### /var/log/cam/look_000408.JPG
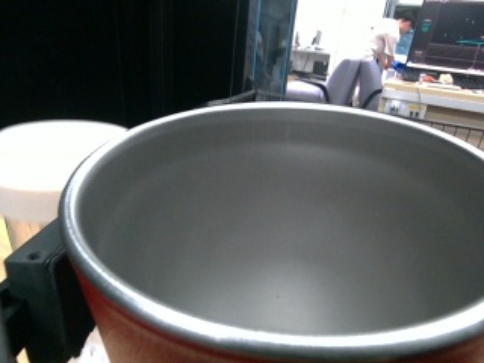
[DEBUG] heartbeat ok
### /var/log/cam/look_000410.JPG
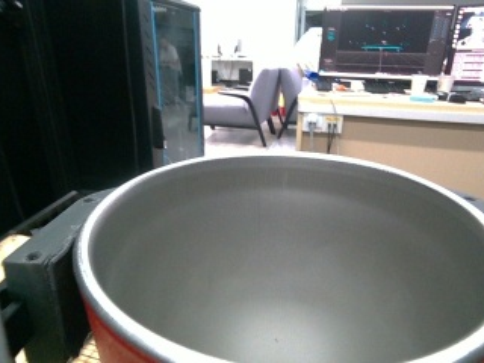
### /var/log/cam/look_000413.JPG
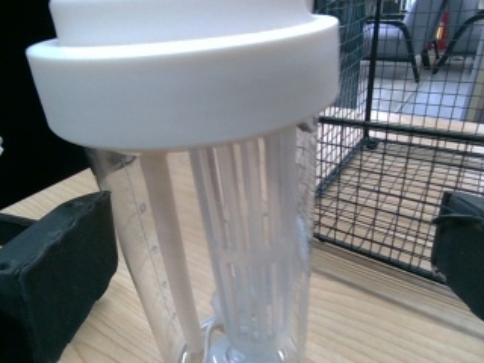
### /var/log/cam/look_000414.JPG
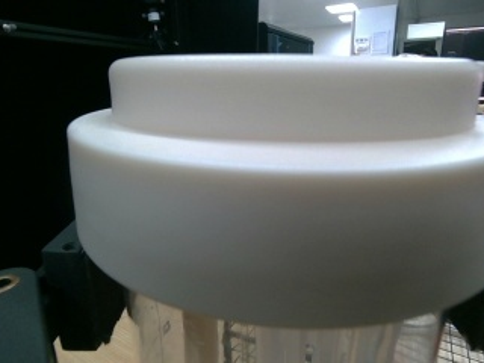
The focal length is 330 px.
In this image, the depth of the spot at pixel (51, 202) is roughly 109.1 cm.
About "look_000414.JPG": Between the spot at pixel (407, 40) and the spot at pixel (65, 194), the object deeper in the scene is the spot at pixel (407, 40).
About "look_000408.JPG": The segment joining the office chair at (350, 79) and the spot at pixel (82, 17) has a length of 283.7 cm.
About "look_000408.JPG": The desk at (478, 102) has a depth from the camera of 134.1 cm.
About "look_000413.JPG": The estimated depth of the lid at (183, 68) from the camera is 6.1 cm.
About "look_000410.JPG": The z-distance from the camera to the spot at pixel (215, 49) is 481.6 cm.
